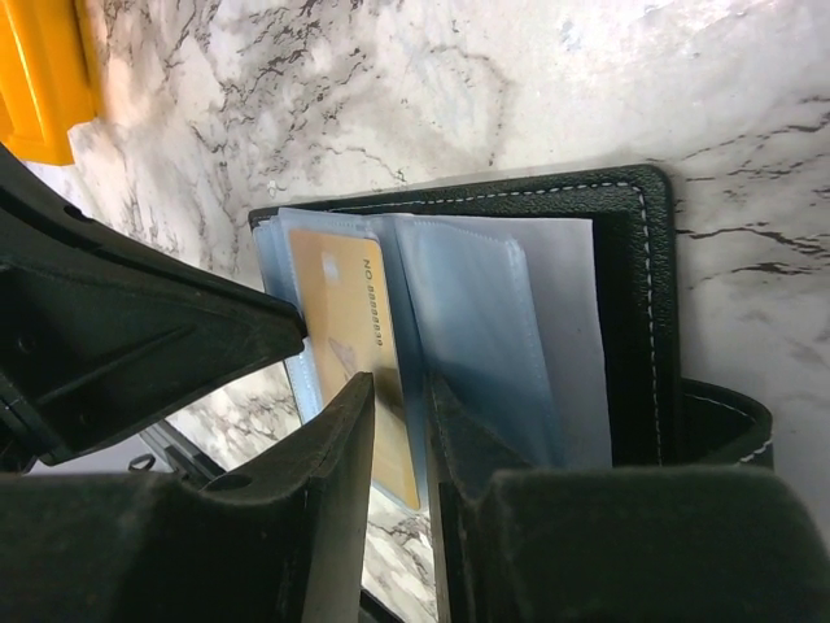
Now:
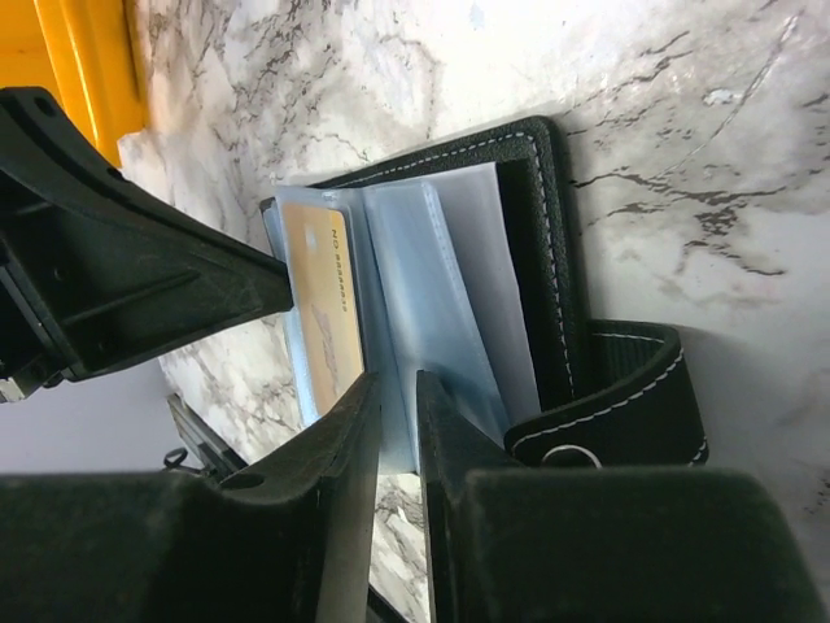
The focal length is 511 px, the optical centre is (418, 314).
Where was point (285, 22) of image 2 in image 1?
[297, 17]
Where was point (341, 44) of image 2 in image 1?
[375, 50]
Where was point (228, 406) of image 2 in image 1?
[203, 414]
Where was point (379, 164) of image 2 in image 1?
[422, 191]
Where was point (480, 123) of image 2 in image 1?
[567, 160]
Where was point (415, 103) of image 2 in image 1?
[476, 125]
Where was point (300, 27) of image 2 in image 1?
[317, 25]
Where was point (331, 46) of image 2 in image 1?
[361, 50]
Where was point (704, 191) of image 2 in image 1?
out of view
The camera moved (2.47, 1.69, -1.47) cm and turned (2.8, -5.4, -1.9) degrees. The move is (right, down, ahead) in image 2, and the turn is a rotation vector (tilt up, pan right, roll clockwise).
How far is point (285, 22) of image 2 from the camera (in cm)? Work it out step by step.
Same point in image 1: (297, 17)
Lens distortion: small
Corrected for the turn = (297, 17) rotated by (-2.8, 5.4, 1.9) degrees = (358, 51)
Shift in x = 358 - 285 = 73 px
Pixels from centre = 358 - 418 = -60 px
Depth = (focal length · move right - pixels from centre · move ahead) / shift = (511 · 2.47 - (-60) · (-1.47)) / 73 = (1262.17 - 88.2) / 73 = 1173.97 / 73 = 16.1 cm
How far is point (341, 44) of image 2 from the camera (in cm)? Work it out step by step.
Same point in image 1: (375, 50)
Lens distortion: small
Corrected for the turn = (375, 50) rotated by (-2.8, 5.4, 1.9) degrees = (432, 81)
Shift in x = 432 - 341 = 91 px
Pixels from centre = 432 - 418 = 14 px
Depth = (focal length · move right - pixels from centre · move ahead) / shift = (511 · 2.47 - 14 · (-1.47)) / 91 = (1262.17 - (-20.58)) / 91 = 1282.75 / 91 = 14.1 cm
